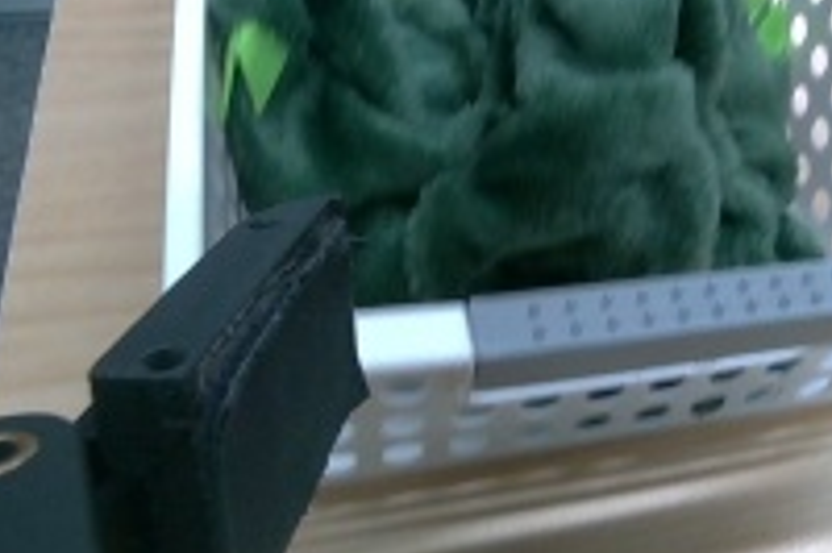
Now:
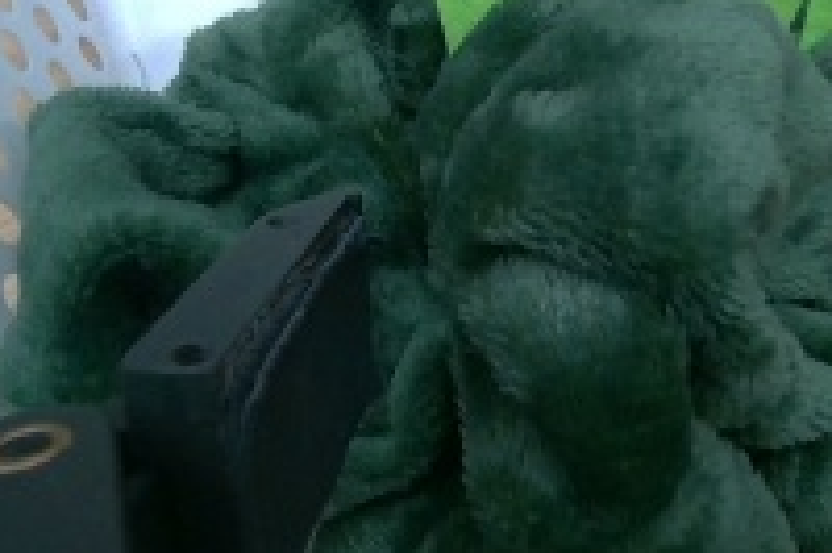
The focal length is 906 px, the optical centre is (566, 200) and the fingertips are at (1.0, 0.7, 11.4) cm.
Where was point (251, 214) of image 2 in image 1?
[349, 72]
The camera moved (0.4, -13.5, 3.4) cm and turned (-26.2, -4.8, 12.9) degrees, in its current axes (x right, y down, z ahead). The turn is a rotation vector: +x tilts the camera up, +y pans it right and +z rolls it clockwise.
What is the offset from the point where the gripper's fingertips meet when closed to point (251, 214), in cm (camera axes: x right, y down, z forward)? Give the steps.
Same point in image 1: (349, 72)
Lens distortion: small
With the camera's turn undone = (349, 72) rotated by (26.2, 4.8, -12.9) degrees = (319, -347)
Disparity in y = -347 - 214 = -561 px
Pixels from centre = -347 - 200 = -547 px
Depth = (focal length * move down - pixels from centre * move ahead) / disparity = (906 * (-13.5) - (-547) * 3.4) / (-561) = (-12231 - (-1859.8)) / (-561) = -10371.2 / (-561) = 18.5 cm
Right of the camera = (x - centre x) * depth / focal length = (251 - 566) * 18.5 / 906 = -6.4 cm
Down from the camera = (y - centre y) * depth / focal length = (214 - 200) * 18.5 / 906 = 0.3 cm
From the fingertips = (right, down, depth) - fingertips = (-6.4, 0.3, 18.5) - (1.0, 0.7, 11.4) = (-7.4, -0.4, 7.1) cm
Between the fingers? no
